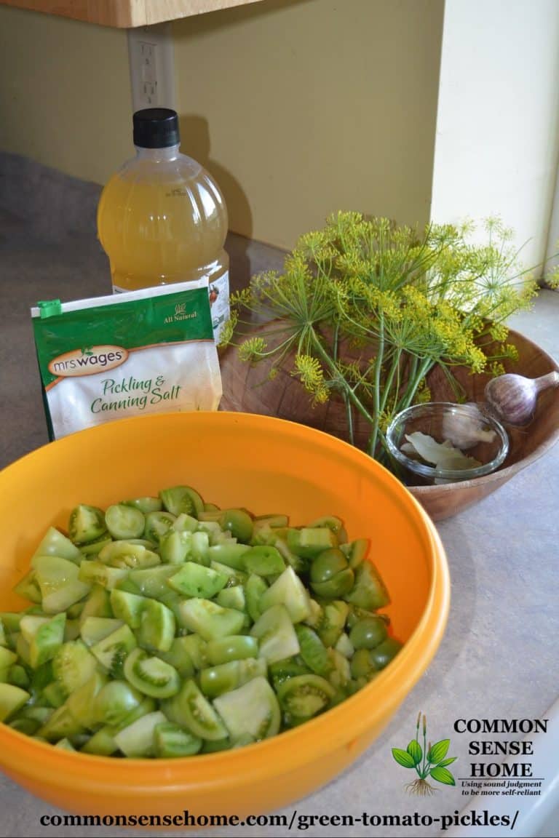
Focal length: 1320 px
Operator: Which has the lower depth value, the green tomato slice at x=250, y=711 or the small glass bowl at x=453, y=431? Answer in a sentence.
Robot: The green tomato slice is nearer the lens.
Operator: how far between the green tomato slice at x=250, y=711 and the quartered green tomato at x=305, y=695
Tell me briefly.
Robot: Around 1.5 inches, point to point.
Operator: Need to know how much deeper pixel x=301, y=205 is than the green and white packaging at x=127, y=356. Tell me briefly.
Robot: About 10.2 inches further away.
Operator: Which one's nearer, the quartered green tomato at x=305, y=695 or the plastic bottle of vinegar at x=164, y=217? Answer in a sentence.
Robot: That's the quartered green tomato.
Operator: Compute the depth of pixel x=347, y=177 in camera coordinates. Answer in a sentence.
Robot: I'd estimate 49.6 inches.
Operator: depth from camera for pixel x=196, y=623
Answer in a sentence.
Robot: That's 34.6 inches.
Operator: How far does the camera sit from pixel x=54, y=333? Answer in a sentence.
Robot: It's about 40.5 inches away.
